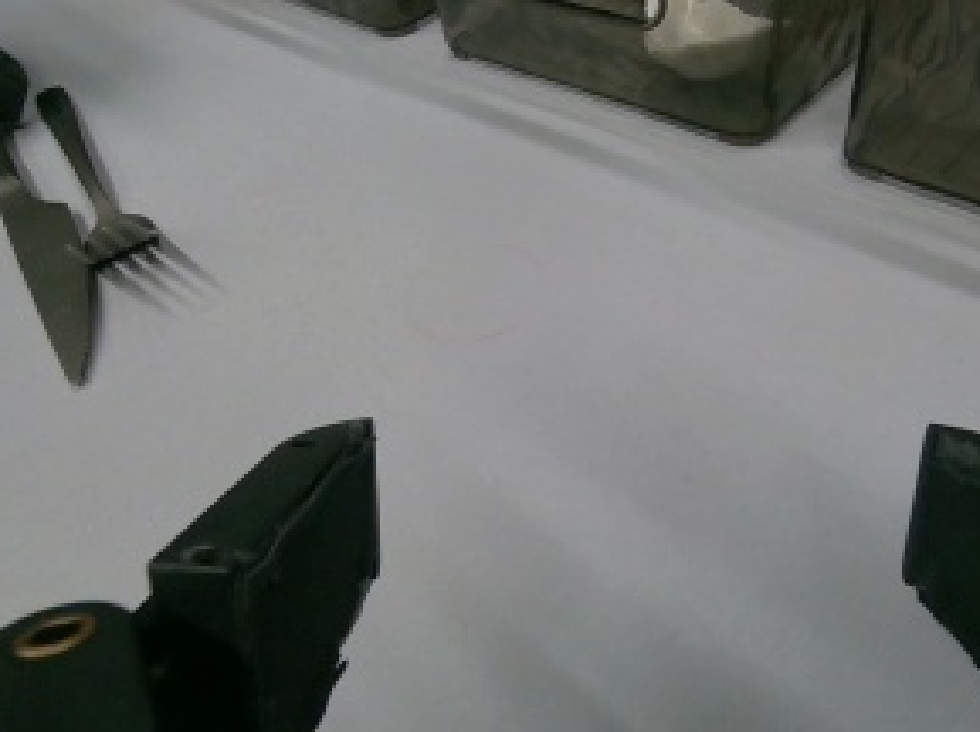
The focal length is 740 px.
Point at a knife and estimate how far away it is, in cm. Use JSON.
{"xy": [42, 228], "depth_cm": 25.3}
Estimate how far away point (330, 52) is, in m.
0.309
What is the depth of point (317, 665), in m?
0.078
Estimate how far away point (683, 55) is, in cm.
21.9
